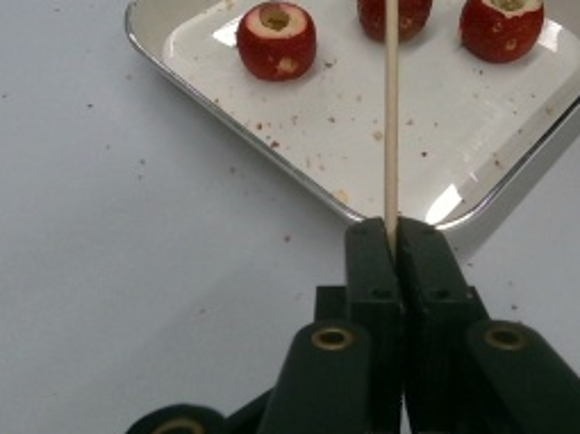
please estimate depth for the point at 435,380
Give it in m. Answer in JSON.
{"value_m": 0.069}

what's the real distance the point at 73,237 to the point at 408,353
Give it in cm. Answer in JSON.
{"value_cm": 12.1}

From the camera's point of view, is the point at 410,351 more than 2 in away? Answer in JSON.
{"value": true}

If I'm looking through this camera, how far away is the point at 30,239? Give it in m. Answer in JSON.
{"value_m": 0.160}

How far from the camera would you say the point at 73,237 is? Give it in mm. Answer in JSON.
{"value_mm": 160}

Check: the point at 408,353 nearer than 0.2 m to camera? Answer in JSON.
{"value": true}

